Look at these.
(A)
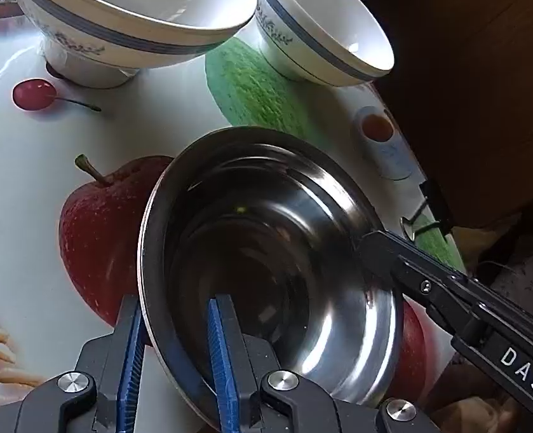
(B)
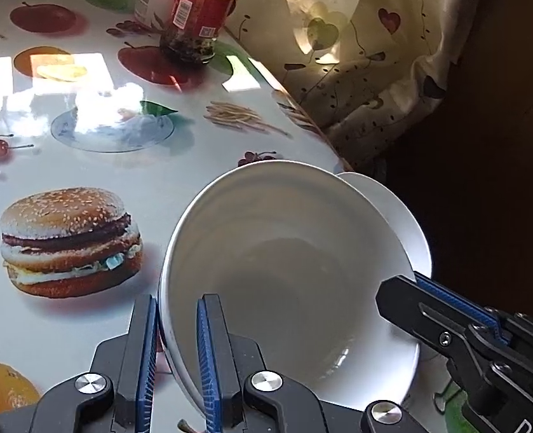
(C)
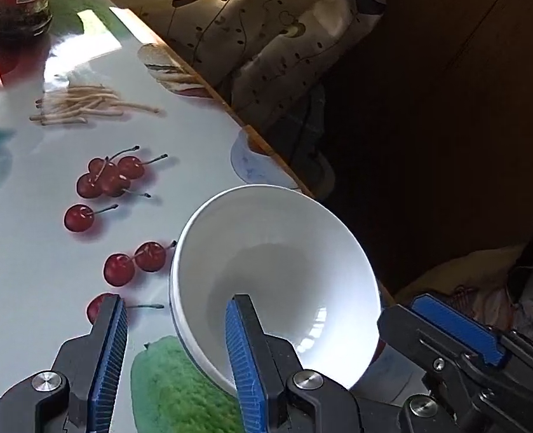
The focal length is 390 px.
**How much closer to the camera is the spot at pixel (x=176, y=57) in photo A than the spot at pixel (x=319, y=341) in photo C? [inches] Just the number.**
2.7

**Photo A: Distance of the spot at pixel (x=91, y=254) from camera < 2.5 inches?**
No.

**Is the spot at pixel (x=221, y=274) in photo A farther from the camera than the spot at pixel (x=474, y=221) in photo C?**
No.

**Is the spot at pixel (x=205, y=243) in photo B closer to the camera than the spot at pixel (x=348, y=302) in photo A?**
Yes.

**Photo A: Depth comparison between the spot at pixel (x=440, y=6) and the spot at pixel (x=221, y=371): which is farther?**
spot at pixel (x=440, y=6)

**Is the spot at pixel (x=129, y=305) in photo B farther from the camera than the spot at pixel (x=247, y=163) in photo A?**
Yes.

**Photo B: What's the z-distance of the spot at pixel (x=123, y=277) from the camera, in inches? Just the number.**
9.2

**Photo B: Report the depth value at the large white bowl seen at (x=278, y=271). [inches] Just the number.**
6.4

